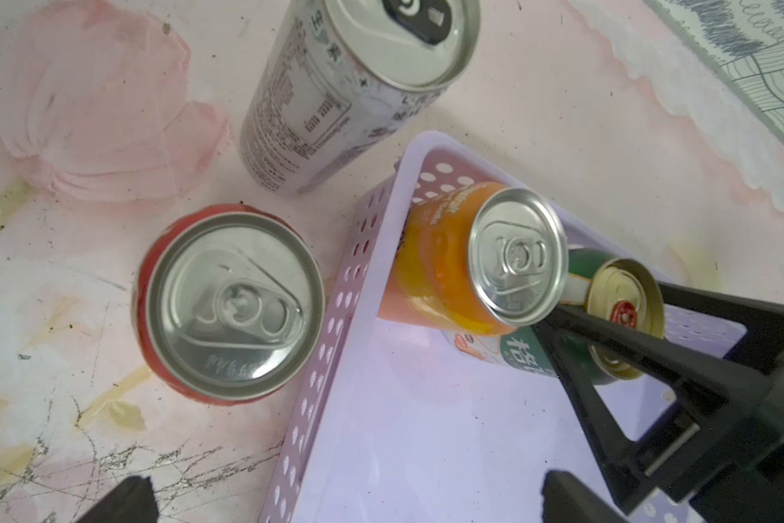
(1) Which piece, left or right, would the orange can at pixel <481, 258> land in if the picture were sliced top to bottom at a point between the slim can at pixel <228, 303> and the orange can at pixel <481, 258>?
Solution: right
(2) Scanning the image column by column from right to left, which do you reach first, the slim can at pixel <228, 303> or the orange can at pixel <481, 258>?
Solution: the orange can
